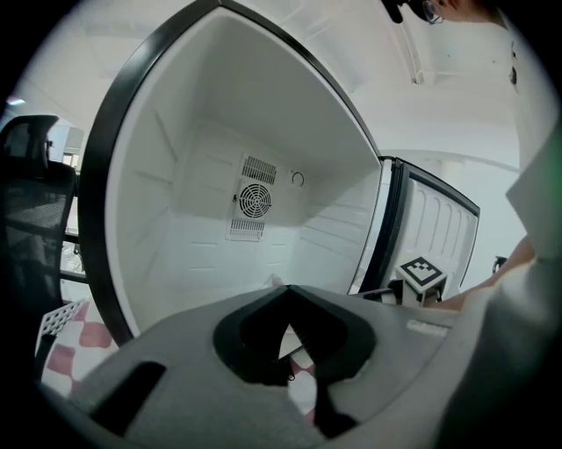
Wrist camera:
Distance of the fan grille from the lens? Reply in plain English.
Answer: The photo places the fan grille at a depth of 308 mm.
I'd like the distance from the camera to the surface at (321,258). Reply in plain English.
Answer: The surface at (321,258) has a depth from the camera of 370 mm.
